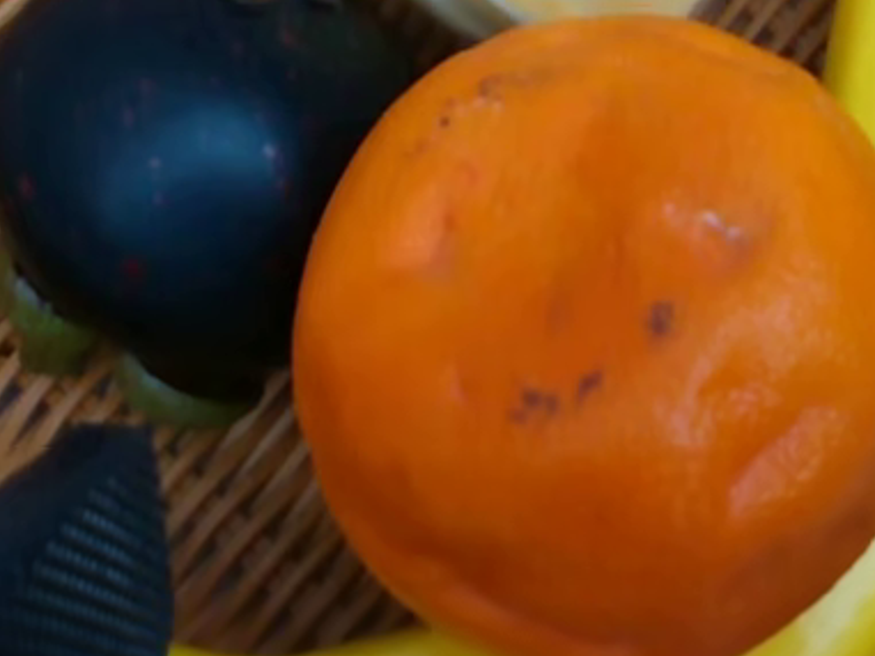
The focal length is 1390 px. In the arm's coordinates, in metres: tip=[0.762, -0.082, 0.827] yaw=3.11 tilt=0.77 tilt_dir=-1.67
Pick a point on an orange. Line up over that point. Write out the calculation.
Orange: pixel (612, 336)
Going straight down, the gripper lands at: (623, 474)
Gap right in the image ≈ 0.000 m
Gap up in the image ≈ 0.012 m
Image right, in the arm's axes = (cos(yaw), sin(yaw)) = (cos(3.11), sin(3.11)) = (-1.000, 0.032)
Image up, in the arm's axes = (-sin(yaw), cos(yaw)) = (-0.032, -1.000)
Move = gap right × image right + gap up × image up = 0.000 × (-1.000, 0.032) + 0.012 × (-0.032, -1.000) = (0.000, -0.012) m
New position = tip + move = (0.762, -0.082) + (0.000, -0.012) = (0.762, -0.094) m
Length of the move = √(0.000² + (-0.012)²) = 0.012 m
Lined up before the move (within 0.02 m)? 0.012 < 0.02, so yes
